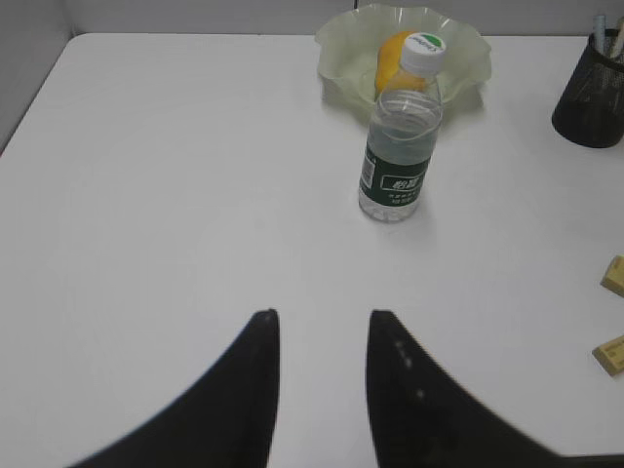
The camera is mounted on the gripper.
Along the gripper's own axes, the bottle is offset from the fingertips by three inches to the right, zero inches up and eleven inches forward.
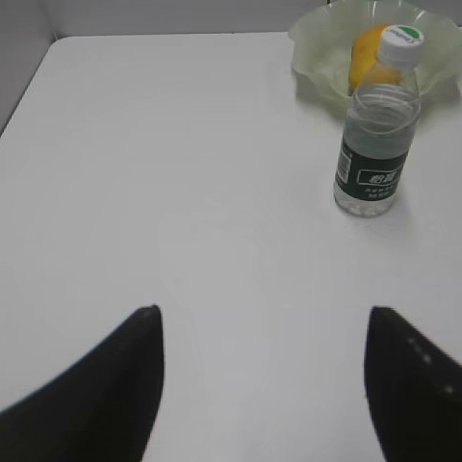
Along the gripper's own axes, the bottle at [385, 103] is offset from the fingertips by four inches to the right, one inch up and eleven inches forward.
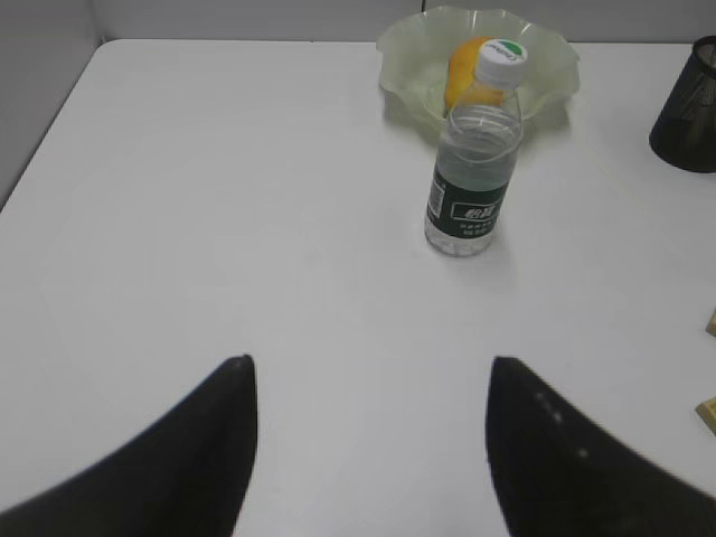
Along the gripper's own axes, the bottle is offset from the fingertips by three inches to the right, zero inches up and eleven inches forward.
